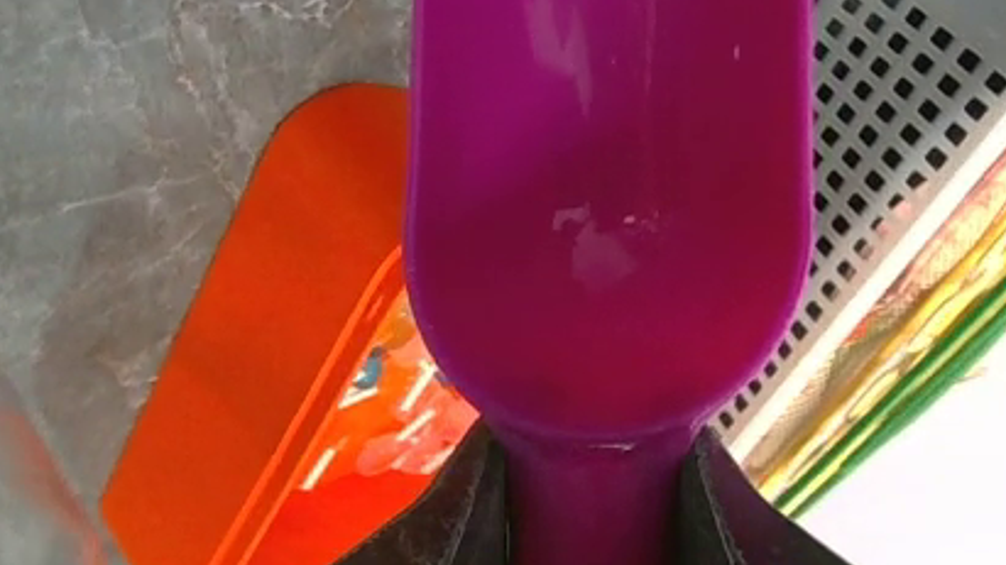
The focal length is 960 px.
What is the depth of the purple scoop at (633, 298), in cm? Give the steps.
Actual size: about 5.2 cm
Edges: (409, 298), (799, 298)
Size in the image = 799 - 409 = 390 px
Depth = focal length * actual size / size in the image = 960 * 5.2 / 390 = 12.8 cm
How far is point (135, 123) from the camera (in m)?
0.215
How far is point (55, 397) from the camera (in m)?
0.259
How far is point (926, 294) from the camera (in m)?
0.396
